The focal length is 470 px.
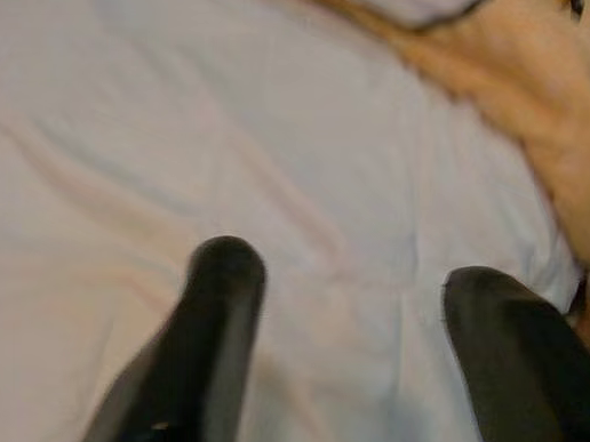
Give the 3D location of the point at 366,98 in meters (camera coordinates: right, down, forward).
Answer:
(0.048, -0.082, 0.315)

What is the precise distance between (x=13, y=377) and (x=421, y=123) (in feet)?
0.85

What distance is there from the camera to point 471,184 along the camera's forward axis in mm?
284

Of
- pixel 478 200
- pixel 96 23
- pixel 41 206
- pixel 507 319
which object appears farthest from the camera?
pixel 96 23

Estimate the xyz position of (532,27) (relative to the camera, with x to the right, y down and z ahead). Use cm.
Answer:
(16.0, -13.0, 31.0)

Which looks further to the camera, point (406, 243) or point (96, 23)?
point (96, 23)

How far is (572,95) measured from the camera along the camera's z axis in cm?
28.8

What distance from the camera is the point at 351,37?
1.189 feet

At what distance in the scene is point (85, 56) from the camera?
316 mm

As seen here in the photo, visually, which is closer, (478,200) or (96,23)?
(478,200)

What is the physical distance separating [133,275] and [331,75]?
0.20 meters

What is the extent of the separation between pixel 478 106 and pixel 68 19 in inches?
11.61

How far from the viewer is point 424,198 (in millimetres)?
271

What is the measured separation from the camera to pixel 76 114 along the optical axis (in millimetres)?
277

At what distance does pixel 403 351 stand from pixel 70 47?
288 mm

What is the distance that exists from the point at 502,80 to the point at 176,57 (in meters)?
0.22

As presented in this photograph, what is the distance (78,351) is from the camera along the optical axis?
189 mm

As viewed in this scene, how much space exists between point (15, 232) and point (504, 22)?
12.50 inches

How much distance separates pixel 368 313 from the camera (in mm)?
222

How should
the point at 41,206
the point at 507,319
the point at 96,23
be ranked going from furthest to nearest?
the point at 96,23 > the point at 41,206 > the point at 507,319

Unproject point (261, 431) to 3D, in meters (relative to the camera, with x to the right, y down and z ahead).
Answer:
(-0.014, 0.084, 0.183)

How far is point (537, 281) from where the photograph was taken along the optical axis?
273 mm
